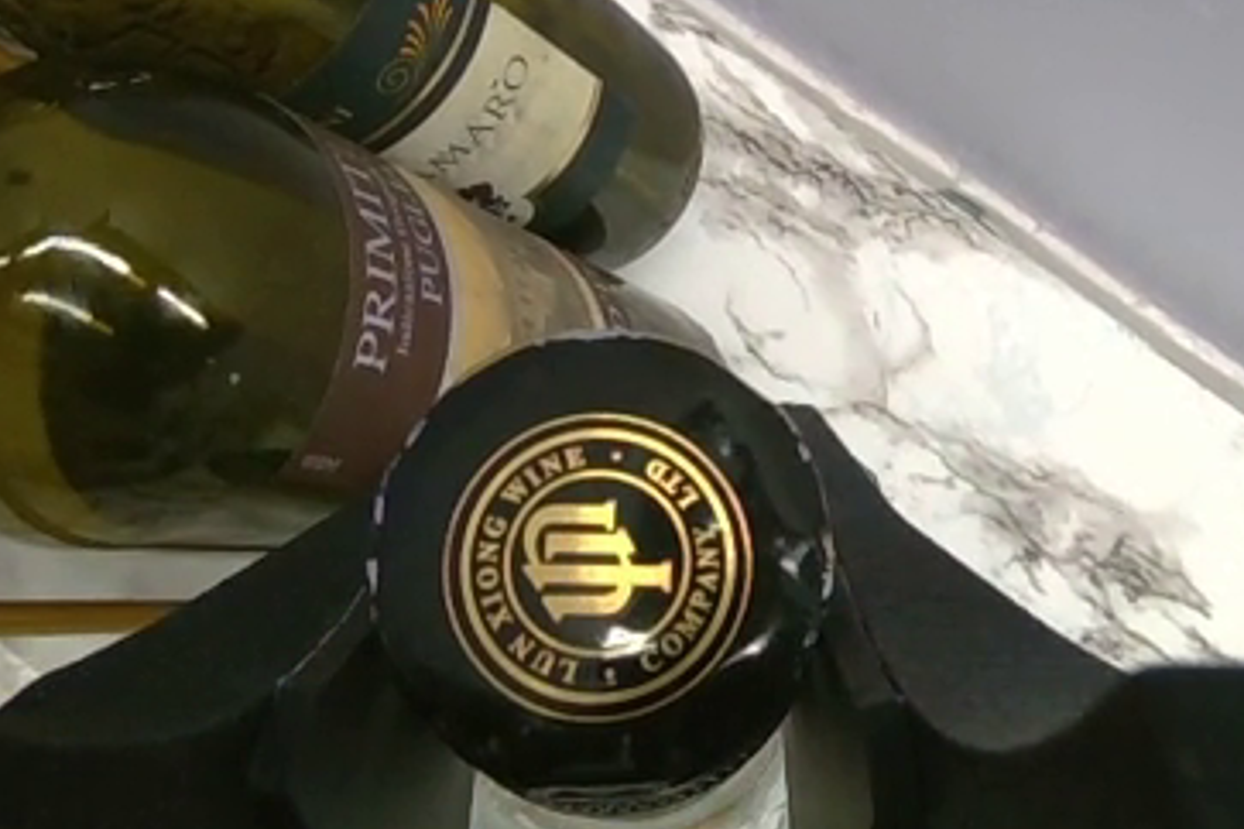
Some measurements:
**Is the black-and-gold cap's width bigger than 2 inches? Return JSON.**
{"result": false}

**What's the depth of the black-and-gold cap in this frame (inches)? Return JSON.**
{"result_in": 3.5}

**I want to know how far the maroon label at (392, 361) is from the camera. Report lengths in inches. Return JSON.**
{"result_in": 7.9}

